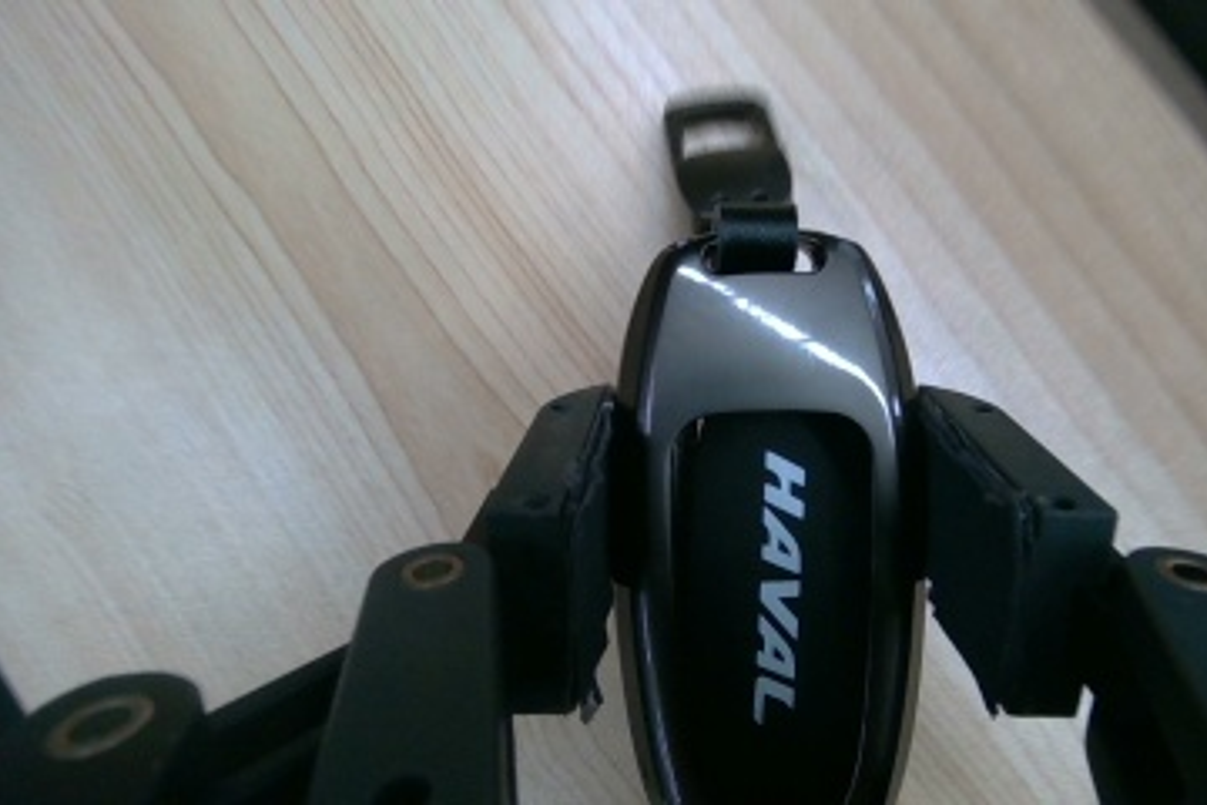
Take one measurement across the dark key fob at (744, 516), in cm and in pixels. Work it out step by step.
Actual size: about 3.5 cm
Edges: (621, 516), (903, 516)
Size in the image = 903 - 621 = 282 px
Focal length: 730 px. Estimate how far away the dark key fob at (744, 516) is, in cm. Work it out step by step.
Depth = focal length * actual size / size in the image = 730 * 3.5 / 282 = 9.1 cm
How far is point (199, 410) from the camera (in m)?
0.15
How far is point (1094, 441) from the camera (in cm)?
14.6
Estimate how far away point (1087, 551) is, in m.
0.07
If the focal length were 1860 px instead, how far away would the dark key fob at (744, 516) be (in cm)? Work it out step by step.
Depth = focal length * actual size / size in the image = 1860 * 3.5 / 282 = 23.1 cm
